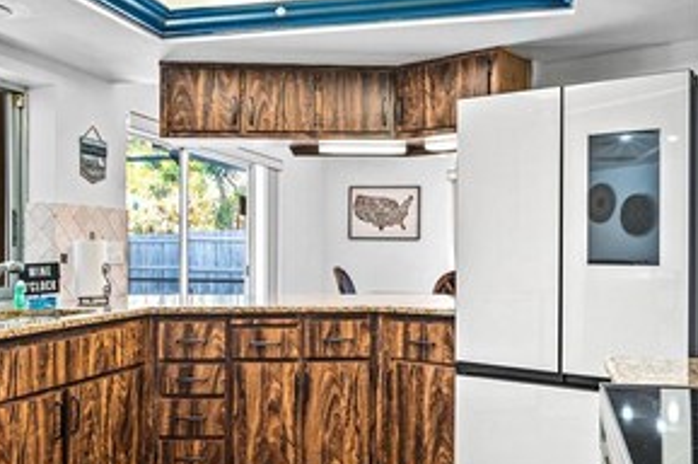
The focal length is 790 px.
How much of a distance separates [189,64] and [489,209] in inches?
75.4

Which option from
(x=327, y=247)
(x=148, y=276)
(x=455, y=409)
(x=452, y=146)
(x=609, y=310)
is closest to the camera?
(x=609, y=310)

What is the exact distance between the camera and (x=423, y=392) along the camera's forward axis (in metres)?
3.66

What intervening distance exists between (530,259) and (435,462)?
1100 mm

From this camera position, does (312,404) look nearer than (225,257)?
Yes

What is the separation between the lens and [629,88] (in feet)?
9.58

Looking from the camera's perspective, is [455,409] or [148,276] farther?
[148,276]

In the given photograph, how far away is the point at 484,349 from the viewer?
329 cm

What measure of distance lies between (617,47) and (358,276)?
4.83m

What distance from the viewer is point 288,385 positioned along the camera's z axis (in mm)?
3805

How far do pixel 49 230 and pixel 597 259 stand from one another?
279cm

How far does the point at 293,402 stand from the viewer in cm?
380

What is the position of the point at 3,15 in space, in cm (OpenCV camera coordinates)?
(-142, -89, 338)

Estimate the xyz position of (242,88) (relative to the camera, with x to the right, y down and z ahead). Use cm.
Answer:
(-56, -77, 429)

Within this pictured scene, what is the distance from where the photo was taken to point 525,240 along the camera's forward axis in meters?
3.17

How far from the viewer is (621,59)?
3878 mm

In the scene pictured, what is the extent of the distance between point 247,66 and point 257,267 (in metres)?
3.18

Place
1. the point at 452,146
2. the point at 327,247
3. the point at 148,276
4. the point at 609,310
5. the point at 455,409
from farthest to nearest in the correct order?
the point at 327,247
the point at 148,276
the point at 452,146
the point at 455,409
the point at 609,310

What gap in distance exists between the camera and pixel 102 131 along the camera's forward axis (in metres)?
4.64

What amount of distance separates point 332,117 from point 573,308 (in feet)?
5.91

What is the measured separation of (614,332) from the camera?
2906 millimetres

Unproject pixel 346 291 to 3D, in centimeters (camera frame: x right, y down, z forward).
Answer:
(-1, 56, 741)

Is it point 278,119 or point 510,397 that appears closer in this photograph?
point 510,397
